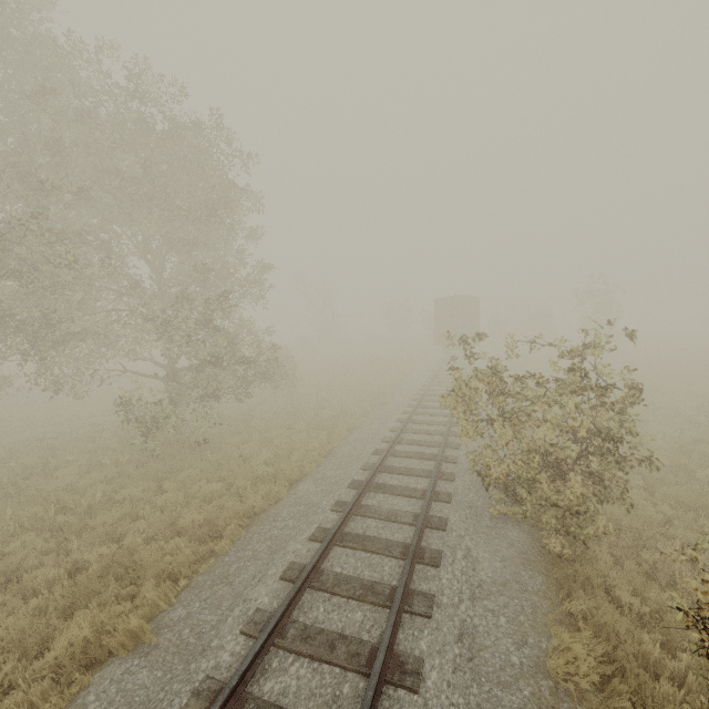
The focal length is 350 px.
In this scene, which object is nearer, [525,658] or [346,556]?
[525,658]

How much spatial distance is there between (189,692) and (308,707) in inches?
57.1

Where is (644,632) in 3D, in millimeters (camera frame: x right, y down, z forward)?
(4495, 4305, 5500)

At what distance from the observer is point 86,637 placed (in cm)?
531

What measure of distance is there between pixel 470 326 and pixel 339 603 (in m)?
24.7

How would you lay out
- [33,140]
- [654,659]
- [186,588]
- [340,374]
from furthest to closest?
[340,374] > [33,140] > [186,588] > [654,659]

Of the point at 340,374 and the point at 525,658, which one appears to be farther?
the point at 340,374

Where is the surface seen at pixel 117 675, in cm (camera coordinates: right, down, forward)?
(-307, 417, 461)

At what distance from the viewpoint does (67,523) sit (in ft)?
25.7

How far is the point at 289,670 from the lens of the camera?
4.43m

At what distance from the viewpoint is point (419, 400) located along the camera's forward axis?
1573cm

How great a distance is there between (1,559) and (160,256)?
10230 millimetres

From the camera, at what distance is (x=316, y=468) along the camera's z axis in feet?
34.8

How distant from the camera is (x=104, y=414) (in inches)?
704

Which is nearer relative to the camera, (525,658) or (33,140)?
(525,658)

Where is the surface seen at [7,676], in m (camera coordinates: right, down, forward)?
(-4.97, 4.60, 5.07)

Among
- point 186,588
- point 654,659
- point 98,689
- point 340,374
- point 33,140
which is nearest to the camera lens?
point 98,689

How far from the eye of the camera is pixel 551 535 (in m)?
6.51

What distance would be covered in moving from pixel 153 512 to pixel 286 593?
195 inches

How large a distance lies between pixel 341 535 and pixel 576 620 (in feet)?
13.3

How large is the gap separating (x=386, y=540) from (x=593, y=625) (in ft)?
11.2

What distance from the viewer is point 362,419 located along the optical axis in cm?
1438

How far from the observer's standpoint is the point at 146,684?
4480mm
